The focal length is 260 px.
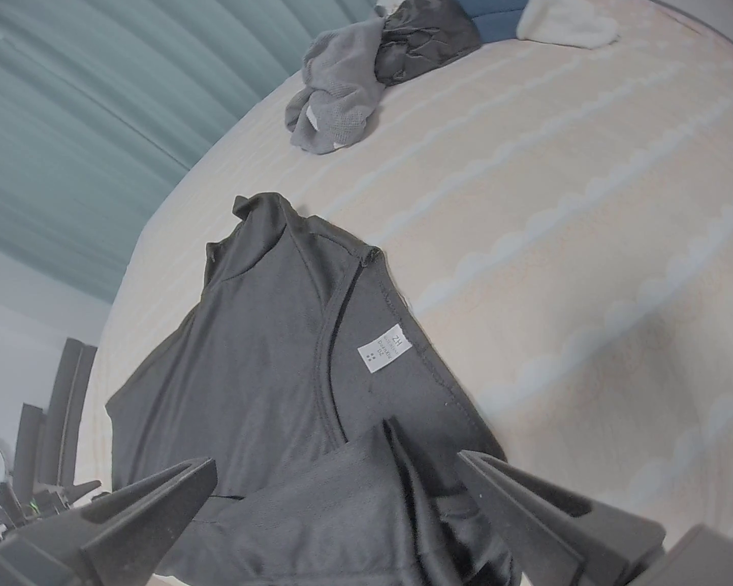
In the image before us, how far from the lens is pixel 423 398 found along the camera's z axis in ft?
0.470

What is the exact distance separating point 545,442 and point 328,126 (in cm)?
37.0

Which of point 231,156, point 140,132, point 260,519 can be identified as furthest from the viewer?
point 140,132

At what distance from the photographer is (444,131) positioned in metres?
0.251

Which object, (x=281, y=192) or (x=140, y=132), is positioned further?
(x=140, y=132)

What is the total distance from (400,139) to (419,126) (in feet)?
0.090

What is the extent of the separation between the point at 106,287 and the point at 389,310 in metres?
2.812

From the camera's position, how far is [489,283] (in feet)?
0.528

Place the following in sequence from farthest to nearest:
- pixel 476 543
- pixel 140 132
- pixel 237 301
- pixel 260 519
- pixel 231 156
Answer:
pixel 140 132 > pixel 231 156 > pixel 237 301 > pixel 260 519 > pixel 476 543

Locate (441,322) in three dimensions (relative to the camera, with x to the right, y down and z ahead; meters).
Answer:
(0.048, 0.018, 0.164)

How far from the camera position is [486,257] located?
0.170m

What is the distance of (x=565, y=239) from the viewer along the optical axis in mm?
149

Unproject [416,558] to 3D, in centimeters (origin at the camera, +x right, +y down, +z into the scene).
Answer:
(3.1, 13.0, 9.2)

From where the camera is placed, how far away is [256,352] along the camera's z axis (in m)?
0.223

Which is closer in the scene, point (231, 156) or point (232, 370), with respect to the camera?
point (232, 370)

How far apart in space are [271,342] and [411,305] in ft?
0.416

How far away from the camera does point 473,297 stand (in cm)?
16.2

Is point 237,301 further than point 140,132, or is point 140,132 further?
point 140,132

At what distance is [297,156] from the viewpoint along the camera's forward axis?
389 mm

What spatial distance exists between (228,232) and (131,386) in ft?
1.127

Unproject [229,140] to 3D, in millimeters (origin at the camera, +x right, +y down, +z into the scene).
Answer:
(-480, -578, 830)

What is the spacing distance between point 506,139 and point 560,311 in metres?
0.163

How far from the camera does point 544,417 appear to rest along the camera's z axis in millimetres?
112
